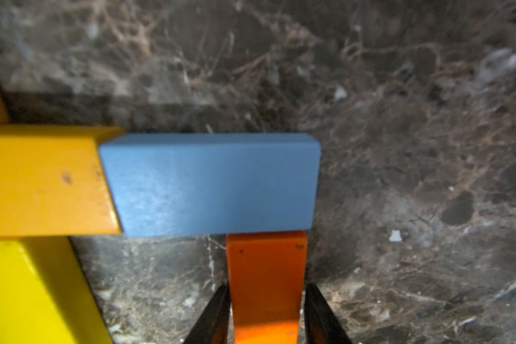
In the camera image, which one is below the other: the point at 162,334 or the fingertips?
The point at 162,334

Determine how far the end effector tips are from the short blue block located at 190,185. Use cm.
6.5

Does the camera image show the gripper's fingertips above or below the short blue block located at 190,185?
Below

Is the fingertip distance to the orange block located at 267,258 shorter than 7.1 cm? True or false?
True

